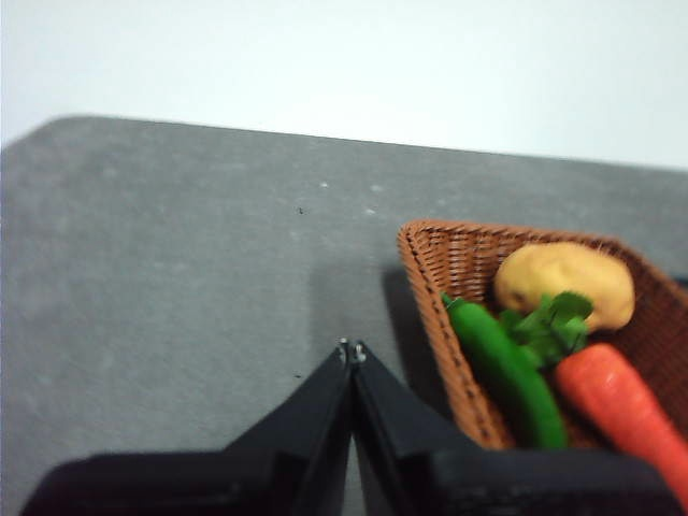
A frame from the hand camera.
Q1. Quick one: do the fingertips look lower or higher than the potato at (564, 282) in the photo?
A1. In the photo, the fingertips appear lower than the potato at (564, 282).

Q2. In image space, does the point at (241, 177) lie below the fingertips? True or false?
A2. False.

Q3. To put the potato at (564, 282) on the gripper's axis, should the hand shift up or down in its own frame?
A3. Move the gripper down.

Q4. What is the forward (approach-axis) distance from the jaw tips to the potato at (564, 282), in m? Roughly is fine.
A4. Approx. 0.19 m.

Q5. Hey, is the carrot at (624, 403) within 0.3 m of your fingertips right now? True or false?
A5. True.

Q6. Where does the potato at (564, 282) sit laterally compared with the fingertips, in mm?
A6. Just about 143 mm to the right.

